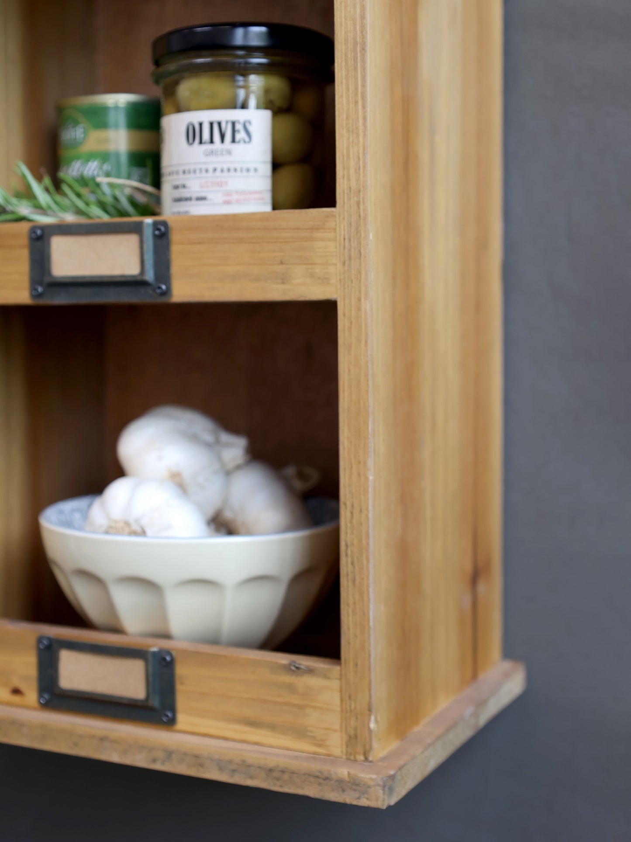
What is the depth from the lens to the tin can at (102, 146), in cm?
70.6
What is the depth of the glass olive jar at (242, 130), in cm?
61.2
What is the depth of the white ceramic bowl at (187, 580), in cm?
63.5
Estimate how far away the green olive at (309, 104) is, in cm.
64.6
